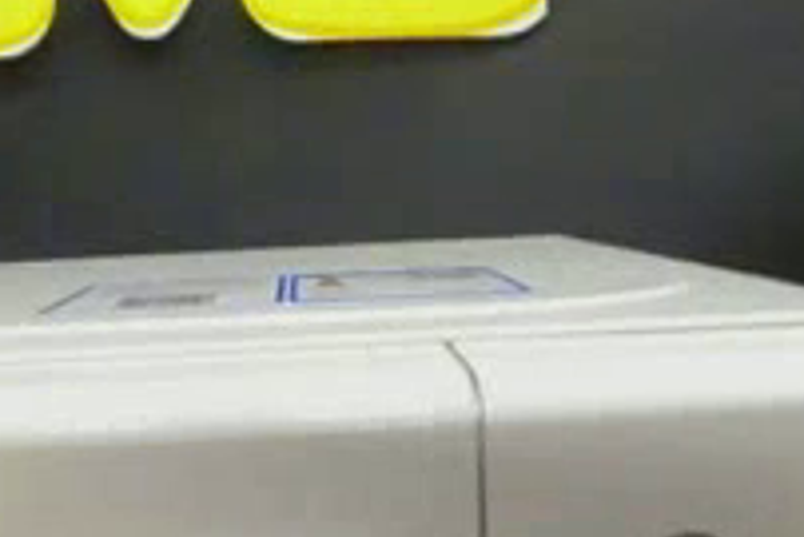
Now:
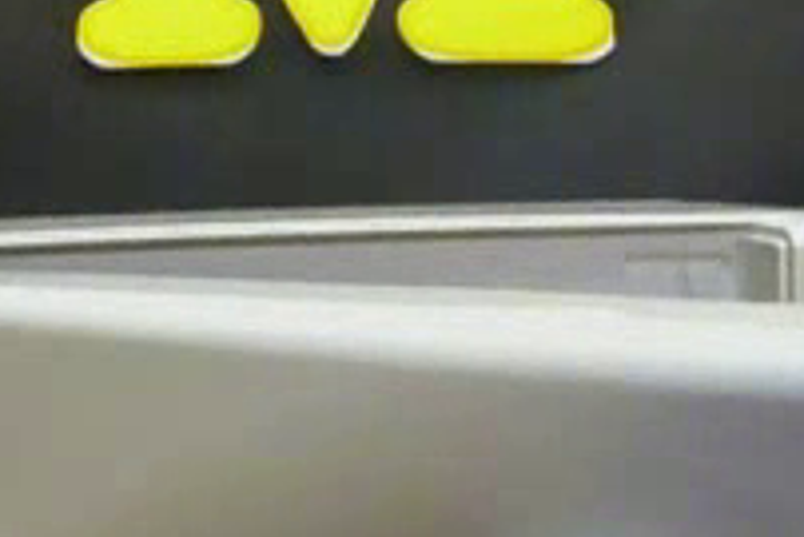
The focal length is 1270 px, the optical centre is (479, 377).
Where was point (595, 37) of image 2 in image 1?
[518, 2]
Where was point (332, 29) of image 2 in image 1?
[150, 4]
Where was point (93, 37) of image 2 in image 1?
out of view
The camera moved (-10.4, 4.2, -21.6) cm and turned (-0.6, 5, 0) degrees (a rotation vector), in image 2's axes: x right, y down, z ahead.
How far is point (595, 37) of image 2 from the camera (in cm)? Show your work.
Match in image 1: (518, 2)
Lens distortion: too large to triangulate
Depth ≈ 78.5 cm
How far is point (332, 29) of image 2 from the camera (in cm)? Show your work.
Match in image 1: (150, 4)
Lens distortion: too large to triangulate
Depth ≈ 73.7 cm
